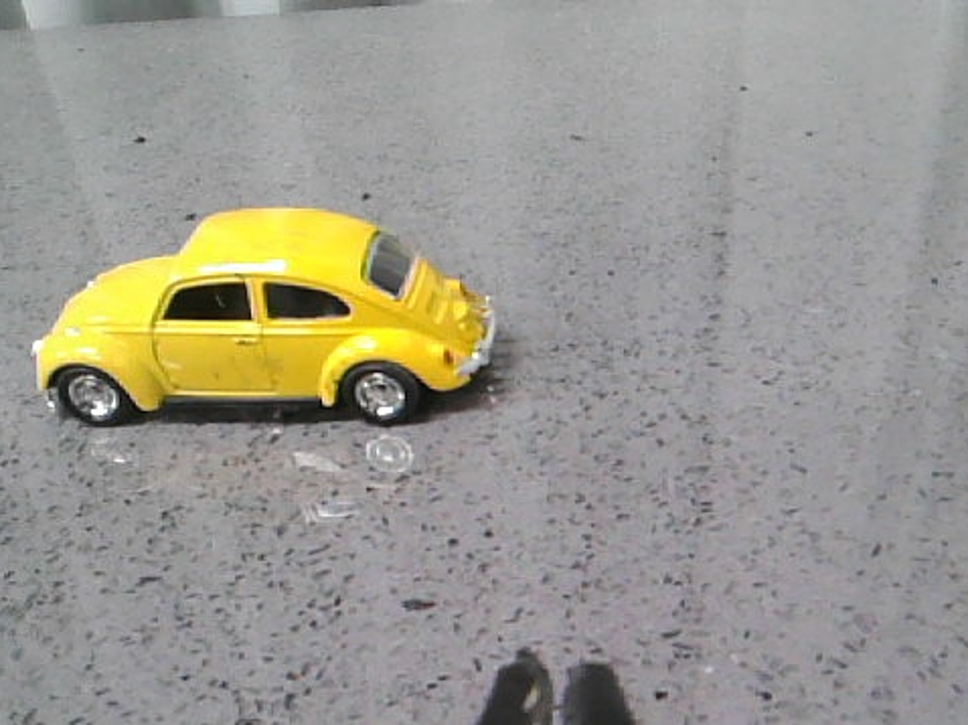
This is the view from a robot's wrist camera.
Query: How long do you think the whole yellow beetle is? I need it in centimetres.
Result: 10.6 centimeters.
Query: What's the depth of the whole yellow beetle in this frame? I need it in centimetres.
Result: 22.8 centimeters.
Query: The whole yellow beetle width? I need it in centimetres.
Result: 4.7 centimeters.
